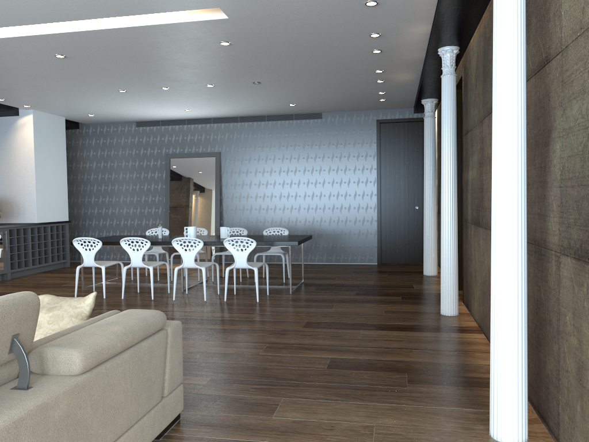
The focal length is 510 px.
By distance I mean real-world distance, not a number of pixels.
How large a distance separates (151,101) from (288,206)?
331 cm

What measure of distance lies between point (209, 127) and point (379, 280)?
193 inches

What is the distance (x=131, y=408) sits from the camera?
95.9 inches

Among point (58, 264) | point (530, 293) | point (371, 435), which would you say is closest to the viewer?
point (371, 435)

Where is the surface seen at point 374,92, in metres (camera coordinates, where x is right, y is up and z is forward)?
(1.29, 2.07, 8.22)

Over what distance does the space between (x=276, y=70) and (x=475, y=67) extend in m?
2.65

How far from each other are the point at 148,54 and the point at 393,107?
204 inches

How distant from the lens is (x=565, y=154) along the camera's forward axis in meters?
2.49

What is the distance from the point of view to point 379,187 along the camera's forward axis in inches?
390

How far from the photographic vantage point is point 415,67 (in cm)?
670

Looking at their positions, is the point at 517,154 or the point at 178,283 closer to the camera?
the point at 517,154

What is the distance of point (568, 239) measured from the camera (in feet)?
8.03

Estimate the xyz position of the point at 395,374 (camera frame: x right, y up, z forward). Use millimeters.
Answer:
(741, -1125, 3744)

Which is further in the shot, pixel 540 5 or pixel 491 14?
pixel 491 14

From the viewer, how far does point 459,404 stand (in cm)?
318

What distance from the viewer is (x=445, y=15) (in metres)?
4.50

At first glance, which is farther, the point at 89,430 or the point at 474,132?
the point at 474,132

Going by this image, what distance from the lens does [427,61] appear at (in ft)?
19.8

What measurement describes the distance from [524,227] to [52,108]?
28.9 ft

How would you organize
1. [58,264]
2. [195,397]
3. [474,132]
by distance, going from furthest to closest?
[58,264], [474,132], [195,397]

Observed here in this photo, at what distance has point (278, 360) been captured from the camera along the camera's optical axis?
4.11 meters

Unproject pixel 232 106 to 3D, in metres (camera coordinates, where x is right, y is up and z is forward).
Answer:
(-1.14, 2.08, 9.29)

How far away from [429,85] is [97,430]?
6.50 meters
